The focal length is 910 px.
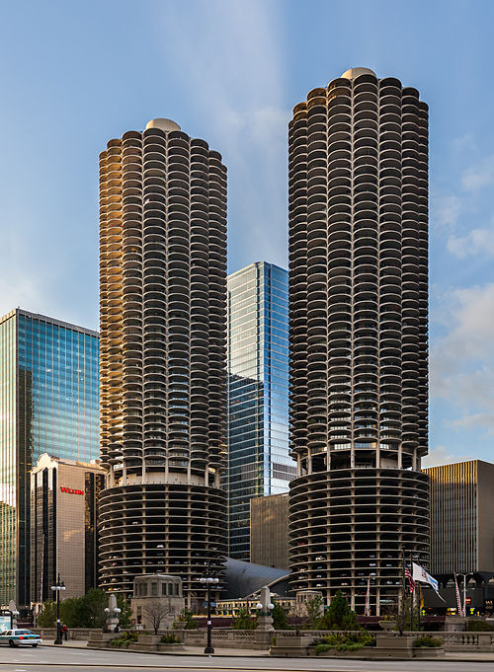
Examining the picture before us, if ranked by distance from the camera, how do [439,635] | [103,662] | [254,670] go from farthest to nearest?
[439,635] → [103,662] → [254,670]

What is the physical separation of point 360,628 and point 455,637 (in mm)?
12753

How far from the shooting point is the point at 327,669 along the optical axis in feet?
142

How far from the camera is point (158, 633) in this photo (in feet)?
253

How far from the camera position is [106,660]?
2190 inches

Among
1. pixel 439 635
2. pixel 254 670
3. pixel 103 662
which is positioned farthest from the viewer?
pixel 439 635

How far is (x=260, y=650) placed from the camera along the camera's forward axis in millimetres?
69938

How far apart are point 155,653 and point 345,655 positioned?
56.9ft

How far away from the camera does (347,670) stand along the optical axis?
4266 centimetres

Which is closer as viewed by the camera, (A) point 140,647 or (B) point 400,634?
(B) point 400,634

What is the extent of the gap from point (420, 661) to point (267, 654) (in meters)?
13.4

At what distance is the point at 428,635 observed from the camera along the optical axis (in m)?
60.9

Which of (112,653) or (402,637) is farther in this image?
(112,653)

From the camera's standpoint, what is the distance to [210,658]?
205 ft

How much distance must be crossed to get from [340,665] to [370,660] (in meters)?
8.35

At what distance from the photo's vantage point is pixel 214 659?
60688mm

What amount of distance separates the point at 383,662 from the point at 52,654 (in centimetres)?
2670

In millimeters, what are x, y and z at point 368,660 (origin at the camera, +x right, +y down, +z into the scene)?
(7463, 20044, 56188)

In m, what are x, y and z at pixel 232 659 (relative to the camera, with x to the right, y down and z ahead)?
(-0.93, 20.94, 58.88)

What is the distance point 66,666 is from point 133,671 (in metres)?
7.00

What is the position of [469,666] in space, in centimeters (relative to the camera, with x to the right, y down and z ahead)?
(1169, 1737, 4781)

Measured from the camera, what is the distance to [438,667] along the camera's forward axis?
4606 centimetres
